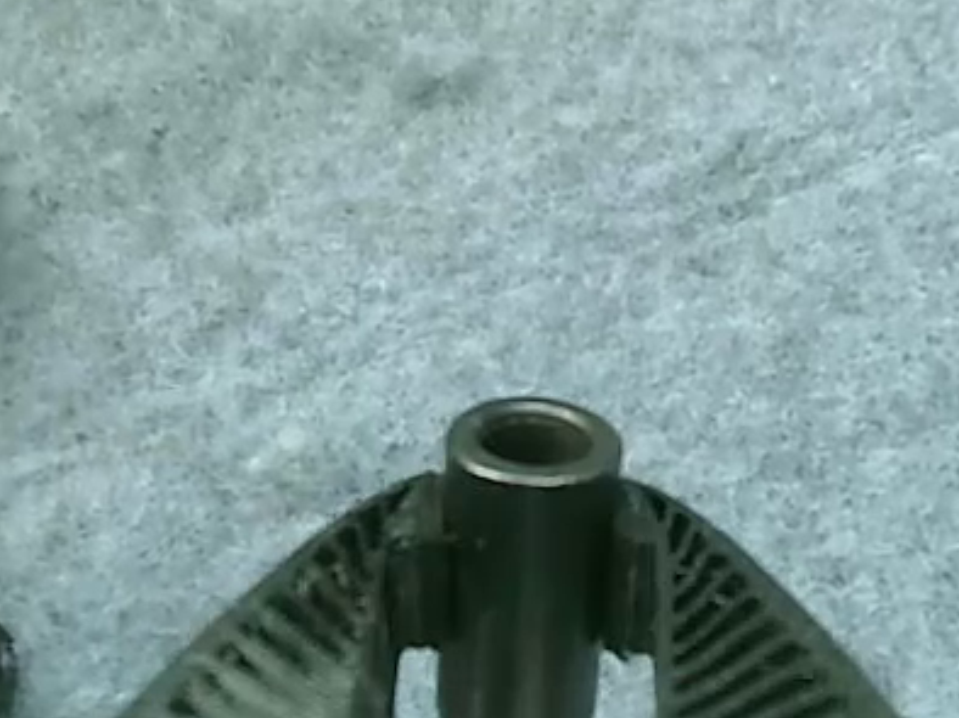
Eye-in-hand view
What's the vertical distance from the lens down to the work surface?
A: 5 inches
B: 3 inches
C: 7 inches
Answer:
C
